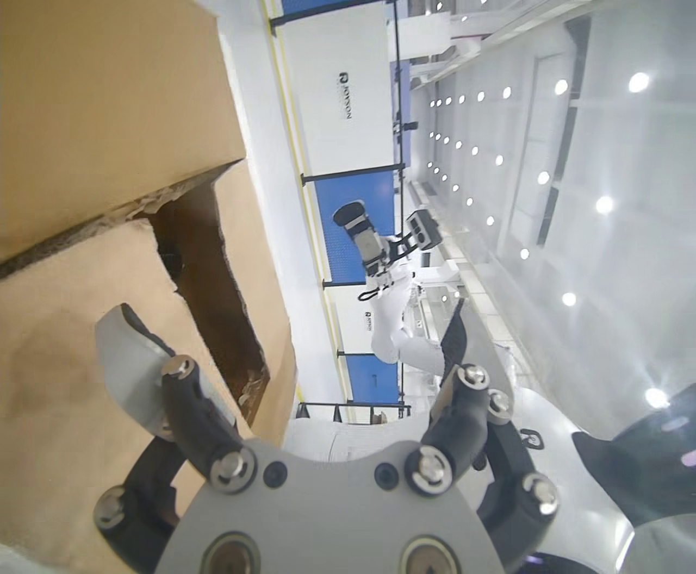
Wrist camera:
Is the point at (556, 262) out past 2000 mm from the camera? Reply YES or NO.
YES.

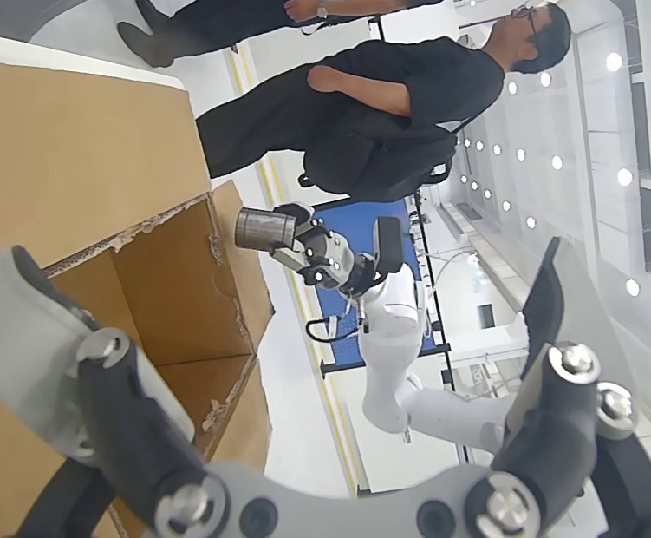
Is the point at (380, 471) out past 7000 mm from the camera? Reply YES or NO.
NO.

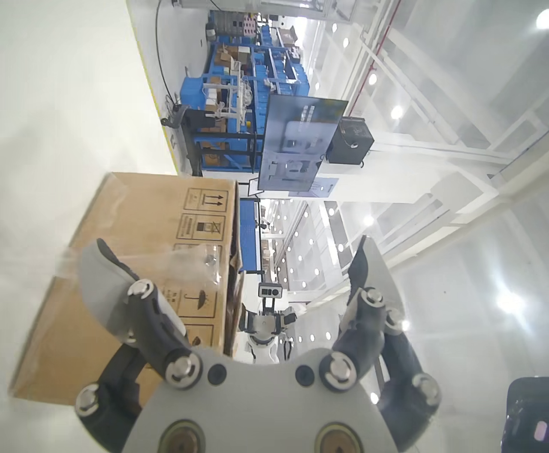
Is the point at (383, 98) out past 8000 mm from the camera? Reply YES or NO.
NO.

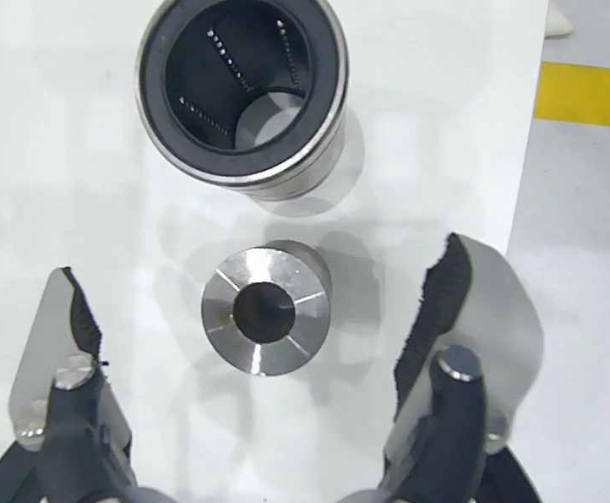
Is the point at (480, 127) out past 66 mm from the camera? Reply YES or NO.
YES.

